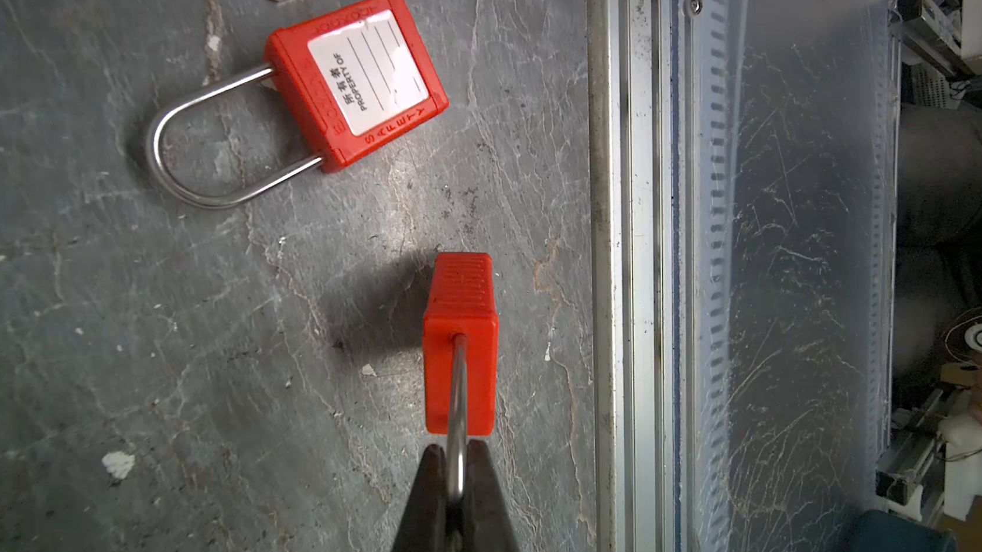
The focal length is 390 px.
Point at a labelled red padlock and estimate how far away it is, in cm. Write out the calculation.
Pixel: (349, 69)
Opposite edges: (151, 169), (425, 49)
Size in pixels = sqrt((425 - 151)^2 + (169 - 49)^2) = 299 px
Physical size ≈ 8.7 cm
Distance = focal length * physical size / size in pixels = 390 * 8.7 / 299 = 11.3 cm
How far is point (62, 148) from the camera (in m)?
0.100
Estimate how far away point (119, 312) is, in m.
0.107
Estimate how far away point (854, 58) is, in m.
0.404
